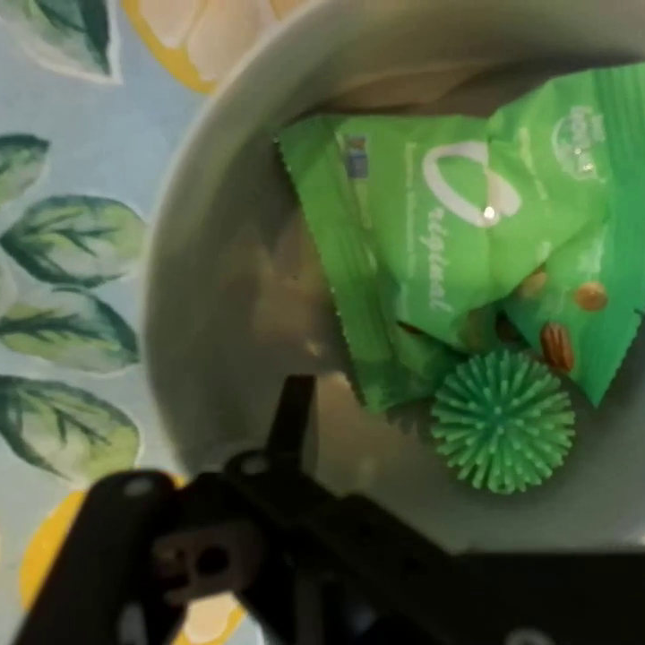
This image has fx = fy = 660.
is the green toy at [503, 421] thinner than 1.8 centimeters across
no
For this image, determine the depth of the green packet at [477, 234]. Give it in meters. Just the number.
0.159
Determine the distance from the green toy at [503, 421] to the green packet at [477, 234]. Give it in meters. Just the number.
0.050
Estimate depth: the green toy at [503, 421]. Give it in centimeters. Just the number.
17.1
